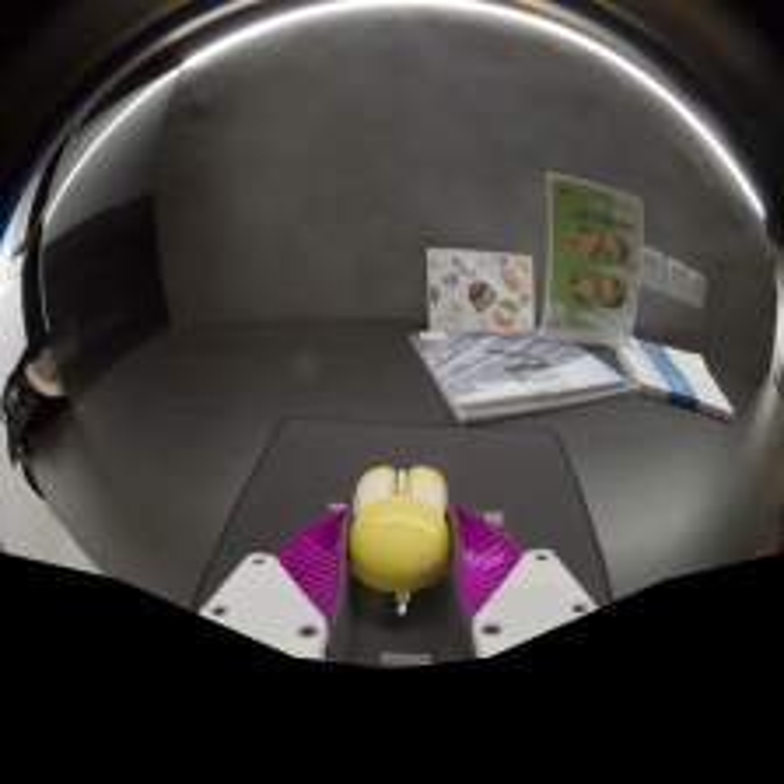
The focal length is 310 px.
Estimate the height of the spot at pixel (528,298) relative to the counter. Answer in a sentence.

It's 6.8 centimeters up.

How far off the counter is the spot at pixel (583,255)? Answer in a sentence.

It's 17.7 centimeters up.

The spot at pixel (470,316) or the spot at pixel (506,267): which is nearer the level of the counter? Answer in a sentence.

The spot at pixel (470,316) is lower.

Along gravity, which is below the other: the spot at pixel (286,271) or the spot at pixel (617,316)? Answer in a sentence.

The spot at pixel (617,316) is lower.

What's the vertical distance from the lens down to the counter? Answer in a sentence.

It's 20.7 centimeters up.

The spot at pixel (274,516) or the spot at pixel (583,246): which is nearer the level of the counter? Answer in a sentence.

It's the spot at pixel (274,516).

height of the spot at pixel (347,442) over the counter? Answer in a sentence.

Its height is 0.0 centimeters.

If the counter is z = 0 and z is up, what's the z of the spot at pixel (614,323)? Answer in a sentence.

Its height is 6.1 centimeters.

